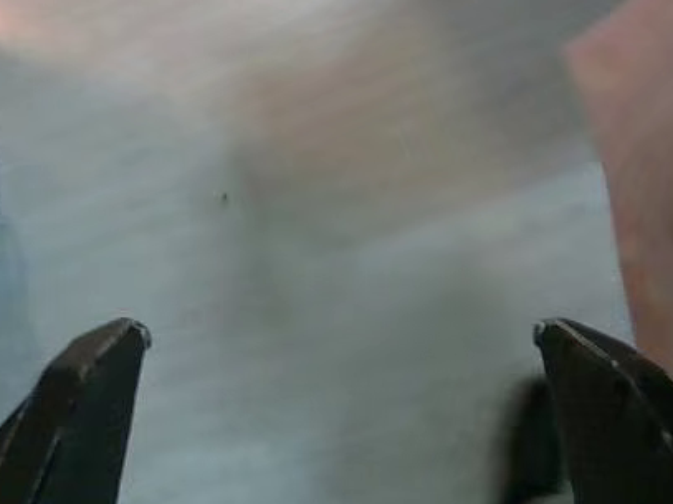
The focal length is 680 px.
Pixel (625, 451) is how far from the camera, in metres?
0.085 m

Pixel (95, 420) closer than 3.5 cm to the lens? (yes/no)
no

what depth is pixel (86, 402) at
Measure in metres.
0.080 m

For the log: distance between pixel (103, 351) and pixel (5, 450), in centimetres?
1.9 cm

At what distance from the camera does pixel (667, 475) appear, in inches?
3.0 in

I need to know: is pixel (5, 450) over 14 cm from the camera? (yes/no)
no

